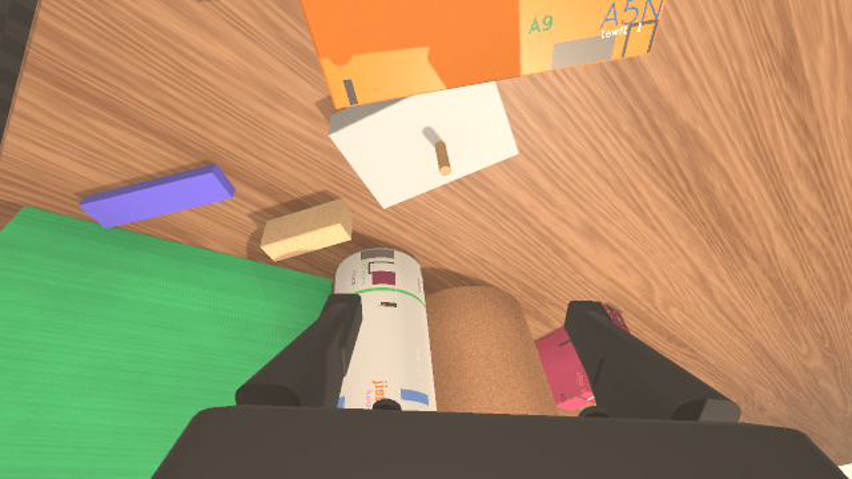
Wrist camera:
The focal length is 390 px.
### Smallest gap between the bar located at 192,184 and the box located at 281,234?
~29 mm

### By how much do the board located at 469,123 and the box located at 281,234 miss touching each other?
~26 mm

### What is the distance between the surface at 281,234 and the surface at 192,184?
~55 mm

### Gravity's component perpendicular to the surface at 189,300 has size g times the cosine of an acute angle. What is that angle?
~90°

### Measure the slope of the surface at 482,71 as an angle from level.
~0°

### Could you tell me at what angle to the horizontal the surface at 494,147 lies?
~0°

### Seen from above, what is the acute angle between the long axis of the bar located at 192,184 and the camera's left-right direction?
~12°

